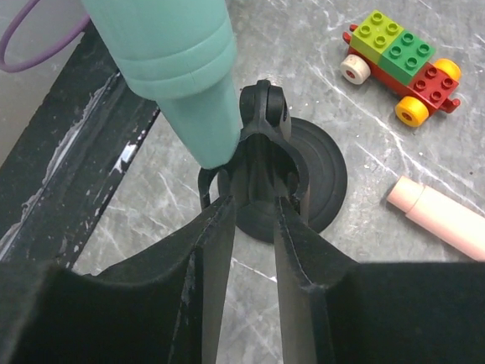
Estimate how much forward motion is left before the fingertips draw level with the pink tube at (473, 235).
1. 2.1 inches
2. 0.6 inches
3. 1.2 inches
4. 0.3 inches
1
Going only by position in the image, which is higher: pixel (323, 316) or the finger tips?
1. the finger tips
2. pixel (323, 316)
1
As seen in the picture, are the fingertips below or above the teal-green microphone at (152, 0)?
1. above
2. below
2
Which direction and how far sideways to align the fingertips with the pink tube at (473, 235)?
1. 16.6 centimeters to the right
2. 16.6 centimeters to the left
1
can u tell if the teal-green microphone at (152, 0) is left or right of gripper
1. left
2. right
1
